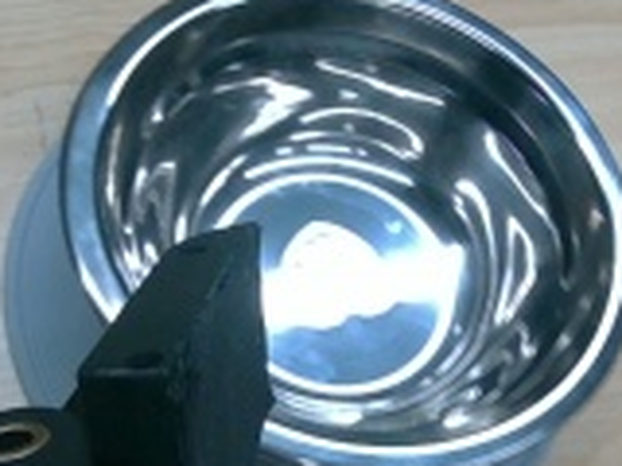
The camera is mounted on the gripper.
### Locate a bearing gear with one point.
not in frame

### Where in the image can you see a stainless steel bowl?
(351, 223)

